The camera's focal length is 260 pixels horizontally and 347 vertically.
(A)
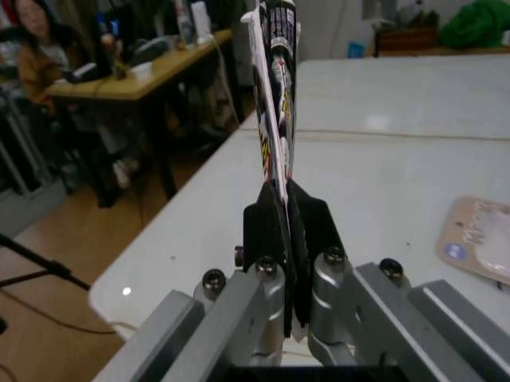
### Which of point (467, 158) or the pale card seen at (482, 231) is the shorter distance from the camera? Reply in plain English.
Closer: the pale card seen at (482, 231)

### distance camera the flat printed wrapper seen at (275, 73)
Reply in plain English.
Maybe 137 millimeters.

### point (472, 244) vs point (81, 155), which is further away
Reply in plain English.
Point (81, 155) is further.

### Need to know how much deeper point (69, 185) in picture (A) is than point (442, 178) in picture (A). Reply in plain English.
Close to 1834 millimeters.

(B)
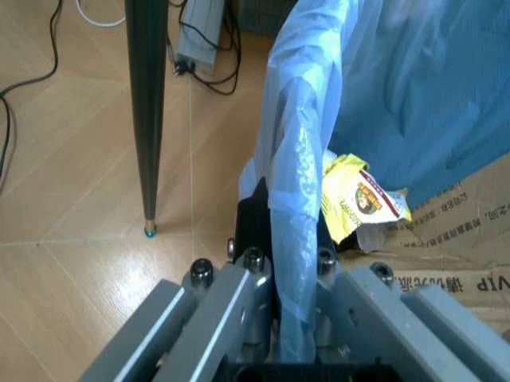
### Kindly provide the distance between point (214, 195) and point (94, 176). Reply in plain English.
roughly 344 millimeters

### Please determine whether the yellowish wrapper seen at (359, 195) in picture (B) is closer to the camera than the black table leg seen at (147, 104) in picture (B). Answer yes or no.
Yes.

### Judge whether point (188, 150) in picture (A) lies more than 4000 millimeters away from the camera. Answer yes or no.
No.

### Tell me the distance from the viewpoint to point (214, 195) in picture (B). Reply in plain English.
The camera is 805 millimeters from point (214, 195) in picture (B).

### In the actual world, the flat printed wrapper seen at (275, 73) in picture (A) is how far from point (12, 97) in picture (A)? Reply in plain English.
Somewhere around 2800 millimeters.

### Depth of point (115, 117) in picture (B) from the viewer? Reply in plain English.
790 millimeters or so.

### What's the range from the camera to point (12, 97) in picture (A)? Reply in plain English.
Roughly 2054 millimeters.

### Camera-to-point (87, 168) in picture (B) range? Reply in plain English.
Roughly 734 millimeters from the viewpoint.

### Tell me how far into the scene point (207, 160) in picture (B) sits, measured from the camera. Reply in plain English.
Its depth is about 827 millimeters.

